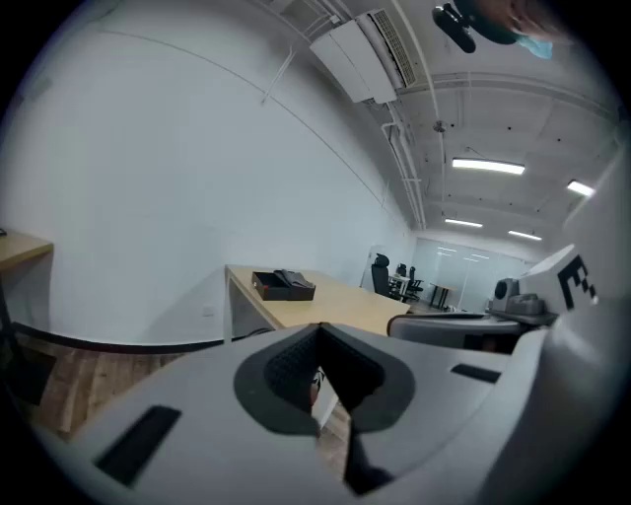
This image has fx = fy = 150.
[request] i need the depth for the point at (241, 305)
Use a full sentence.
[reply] From the lens, the point at (241, 305) is about 102.8 cm away.
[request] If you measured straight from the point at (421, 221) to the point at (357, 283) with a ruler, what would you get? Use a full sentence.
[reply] Taking depth into account, the point at (421, 221) and the point at (357, 283) are 297.5 cm apart.
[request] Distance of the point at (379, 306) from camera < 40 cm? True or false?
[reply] false
